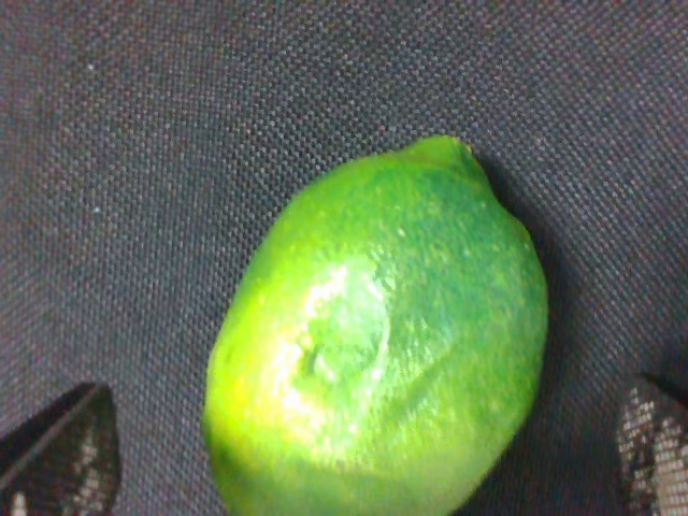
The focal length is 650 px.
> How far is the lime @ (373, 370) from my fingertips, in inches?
~0.7 inches
